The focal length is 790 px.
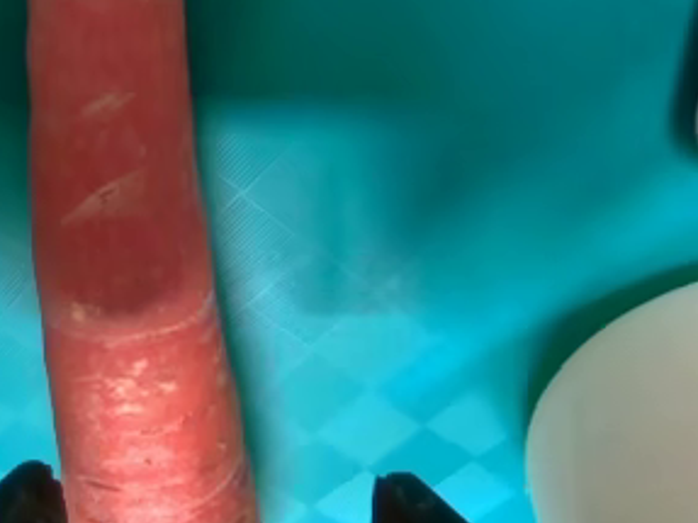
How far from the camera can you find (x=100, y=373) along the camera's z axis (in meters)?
0.09

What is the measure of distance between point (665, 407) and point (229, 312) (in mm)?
58

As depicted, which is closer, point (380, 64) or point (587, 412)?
point (380, 64)

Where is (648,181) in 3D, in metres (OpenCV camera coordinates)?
(0.038, -0.011, 0.110)

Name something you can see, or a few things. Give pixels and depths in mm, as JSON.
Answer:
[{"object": "carrot", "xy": [132, 222], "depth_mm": 80}]

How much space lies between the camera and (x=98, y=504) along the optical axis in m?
0.10

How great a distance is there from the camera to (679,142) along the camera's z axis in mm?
108

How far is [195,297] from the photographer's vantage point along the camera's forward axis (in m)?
0.09

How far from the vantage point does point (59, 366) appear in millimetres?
88

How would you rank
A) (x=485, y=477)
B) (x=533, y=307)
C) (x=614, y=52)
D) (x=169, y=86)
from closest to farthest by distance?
(x=169, y=86), (x=614, y=52), (x=533, y=307), (x=485, y=477)

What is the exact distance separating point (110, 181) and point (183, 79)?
13mm

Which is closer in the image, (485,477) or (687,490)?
(687,490)

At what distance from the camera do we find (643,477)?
0.11 m

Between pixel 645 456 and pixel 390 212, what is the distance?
0.146 ft

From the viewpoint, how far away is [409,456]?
134 mm

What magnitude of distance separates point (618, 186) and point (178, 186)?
6.0 cm

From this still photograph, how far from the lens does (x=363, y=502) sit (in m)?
0.14

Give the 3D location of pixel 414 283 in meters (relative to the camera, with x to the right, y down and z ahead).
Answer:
(0.009, 0.003, 0.114)
